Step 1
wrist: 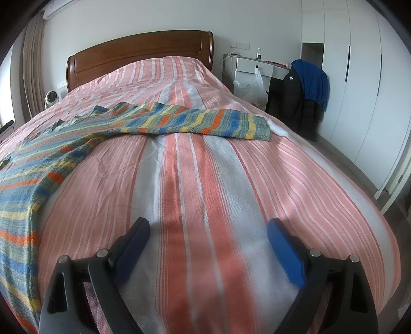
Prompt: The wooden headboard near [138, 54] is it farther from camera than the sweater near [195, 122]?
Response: yes

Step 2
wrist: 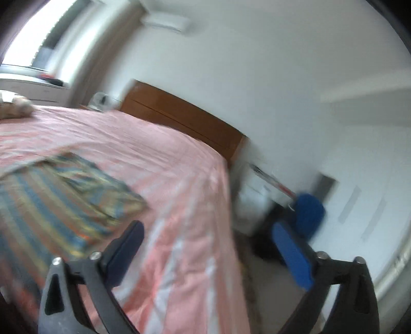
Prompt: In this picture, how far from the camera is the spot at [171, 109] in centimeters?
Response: 182.7

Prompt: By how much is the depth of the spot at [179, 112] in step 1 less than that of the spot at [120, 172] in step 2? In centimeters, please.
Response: 32.8

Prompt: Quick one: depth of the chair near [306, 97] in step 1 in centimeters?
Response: 129.6

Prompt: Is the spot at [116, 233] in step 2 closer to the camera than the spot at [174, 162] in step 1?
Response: no

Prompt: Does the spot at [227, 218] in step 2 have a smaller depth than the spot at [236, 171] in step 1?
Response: no

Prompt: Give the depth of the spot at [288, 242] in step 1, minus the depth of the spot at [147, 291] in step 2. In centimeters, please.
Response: -15.7

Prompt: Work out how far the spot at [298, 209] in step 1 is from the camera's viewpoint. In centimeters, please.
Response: 10.9

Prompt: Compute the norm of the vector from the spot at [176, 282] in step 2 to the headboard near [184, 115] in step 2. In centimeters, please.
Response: 185.8

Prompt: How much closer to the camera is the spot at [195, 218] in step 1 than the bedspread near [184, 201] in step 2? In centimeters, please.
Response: 56.0

